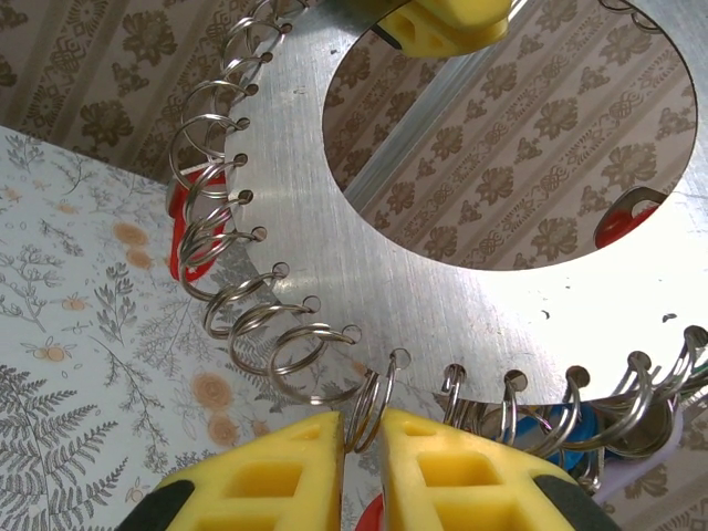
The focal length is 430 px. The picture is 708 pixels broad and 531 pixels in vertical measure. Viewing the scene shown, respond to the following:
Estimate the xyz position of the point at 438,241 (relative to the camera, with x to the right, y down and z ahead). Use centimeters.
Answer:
(14.6, -4.2, 77.9)

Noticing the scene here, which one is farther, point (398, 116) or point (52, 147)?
point (398, 116)

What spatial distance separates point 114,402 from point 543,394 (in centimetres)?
34.4

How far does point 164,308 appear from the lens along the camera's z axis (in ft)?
1.441

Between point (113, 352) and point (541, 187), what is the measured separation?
61.7 centimetres

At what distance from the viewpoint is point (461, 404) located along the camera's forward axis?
86 mm

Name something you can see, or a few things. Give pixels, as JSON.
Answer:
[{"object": "little split ring", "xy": [304, 354]}, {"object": "keyring", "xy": [368, 408]}]

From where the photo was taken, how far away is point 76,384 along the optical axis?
321 mm

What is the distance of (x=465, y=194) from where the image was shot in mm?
765

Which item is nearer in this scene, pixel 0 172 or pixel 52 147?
pixel 0 172

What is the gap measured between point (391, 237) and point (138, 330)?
0.541 m

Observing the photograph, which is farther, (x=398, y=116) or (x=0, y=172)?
(x=398, y=116)

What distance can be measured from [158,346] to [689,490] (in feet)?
1.931

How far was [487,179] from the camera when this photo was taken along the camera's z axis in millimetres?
742

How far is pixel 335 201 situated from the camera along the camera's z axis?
0.337ft

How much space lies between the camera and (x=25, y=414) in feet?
0.933

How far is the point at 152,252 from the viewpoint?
0.493 meters

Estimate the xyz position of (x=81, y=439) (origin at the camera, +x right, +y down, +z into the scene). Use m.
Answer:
(-0.190, 0.120, 0.294)
